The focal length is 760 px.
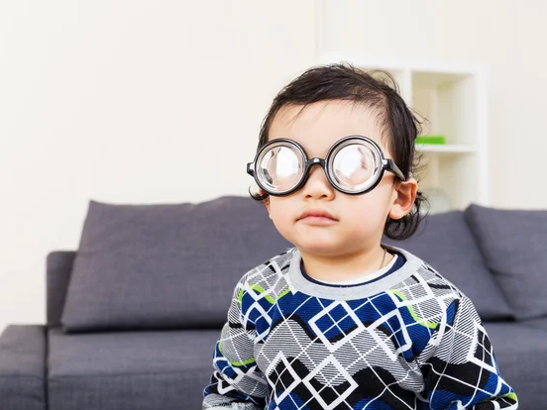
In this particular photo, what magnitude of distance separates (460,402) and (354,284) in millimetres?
187

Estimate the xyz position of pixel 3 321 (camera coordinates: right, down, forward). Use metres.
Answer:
(-1.06, 0.46, 3.00)

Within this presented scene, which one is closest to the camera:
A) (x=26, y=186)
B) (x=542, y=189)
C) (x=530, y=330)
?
(x=530, y=330)

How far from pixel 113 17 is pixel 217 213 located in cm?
116

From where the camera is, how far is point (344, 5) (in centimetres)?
347

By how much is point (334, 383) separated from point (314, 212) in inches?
8.2

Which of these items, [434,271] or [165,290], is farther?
[165,290]

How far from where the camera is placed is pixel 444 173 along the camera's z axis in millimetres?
3518

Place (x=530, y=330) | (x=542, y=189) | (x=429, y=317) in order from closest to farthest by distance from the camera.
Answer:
(x=429, y=317) < (x=530, y=330) < (x=542, y=189)

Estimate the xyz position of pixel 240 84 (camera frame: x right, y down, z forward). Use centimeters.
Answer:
(-14, -51, 322)

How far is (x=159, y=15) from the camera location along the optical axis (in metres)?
3.15

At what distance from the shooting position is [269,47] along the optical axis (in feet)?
10.7

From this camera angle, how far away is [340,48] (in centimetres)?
343

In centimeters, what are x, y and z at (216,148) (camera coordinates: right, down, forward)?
(-24, -24, 317)

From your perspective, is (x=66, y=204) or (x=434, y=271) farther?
(x=66, y=204)

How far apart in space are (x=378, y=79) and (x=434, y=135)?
259cm

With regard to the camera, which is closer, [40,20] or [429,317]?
[429,317]

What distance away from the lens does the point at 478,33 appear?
3679mm

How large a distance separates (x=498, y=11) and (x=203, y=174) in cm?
172

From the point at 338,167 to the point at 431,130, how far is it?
9.08 feet

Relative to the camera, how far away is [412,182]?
0.99 m

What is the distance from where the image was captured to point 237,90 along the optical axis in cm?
321

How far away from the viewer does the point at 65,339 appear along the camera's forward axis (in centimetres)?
206
